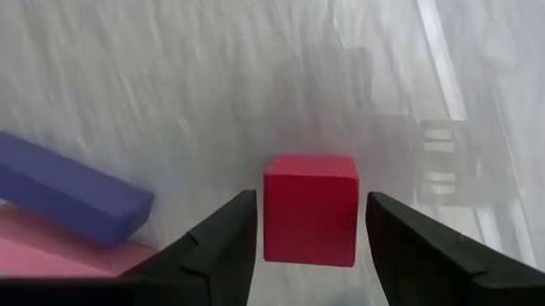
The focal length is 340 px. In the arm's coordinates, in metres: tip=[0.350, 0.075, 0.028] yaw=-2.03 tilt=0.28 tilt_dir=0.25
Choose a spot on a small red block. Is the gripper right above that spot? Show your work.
Small red block: at (310, 222)
Going straight down, the gripper lands at: (315, 204)
Offset right in the image ≈ -0.001 m
Offset up in the image ≈ -0.004 m
Image right, in the arm's axes = (cos(yaw), sin(yaw)) = (cos(-2.03), sin(-2.03)) = (-0.443, -0.896)
Image up, in the arm's axes = (-sin(yaw), cos(yaw)) = (0.896, -0.443)
Move = offset right × image right + offset up × image up = -0.001 × (-0.443, -0.896) + (-0.004) × (0.896, -0.443) = (-0.003, 0.003) m
New position = tip + move = (0.350, 0.075) + (-0.003, 0.003) = (0.347, 0.078) m
Length of the move = √((-0.003)² + 0.003²) = 0.004 m
Lined up (within 0.02 m)? 0.004 < 0.02, so yes
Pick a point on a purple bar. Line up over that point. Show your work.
Purple bar: at (45, 183)
Going straight down, the gripper lands at: (315, 204)
Offset right in the image ≈ -0.100 m
Offset up in the image ≈ 0.002 m
Image right, in the arm's axes = (cos(yaw), sin(yaw)) = (cos(-2.03), sin(-2.03)) = (-0.443, -0.896)
Image up, in the arm's axes = (-sin(yaw), cos(yaw)) = (0.896, -0.443)
Move = offset right × image right + offset up × image up = -0.100 × (-0.443, -0.896) + 0.002 × (0.896, -0.443) = (0.046, 0.089) m
New position = tip + move = (0.350, 0.075) + (0.046, 0.089) = (0.396, 0.164) m
Length of the move = √(0.046² + 0.089²) = 0.100 m
Lined up before the move (within 0.02 m)? 0.100 ≥ 0.02, so no
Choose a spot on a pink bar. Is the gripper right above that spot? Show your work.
Pink bar: at (19, 247)
Going straight down, the gripper lands at: (315, 204)
Offset right in the image ≈ -0.114 m
Offset up in the image ≈ -0.024 m
Image right, in the arm's axes = (cos(yaw), sin(yaw)) = (cos(-2.03), sin(-2.03)) = (-0.443, -0.896)
Image up, in the arm's axes = (-sin(yaw), cos(yaw)) = (0.896, -0.443)
Move = offset right × image right + offset up × image up = -0.114 × (-0.443, -0.896) + (-0.024) × (0.896, -0.443) = (0.029, 0.113) m
New position = tip + move = (0.350, 0.075) + (0.029, 0.113) = (0.379, 0.188) m
Length of the move = √(0.029² + 0.113²) = 0.117 m
Lined up (within 0.02 m)? 0.117 ≥ 0.02, so no
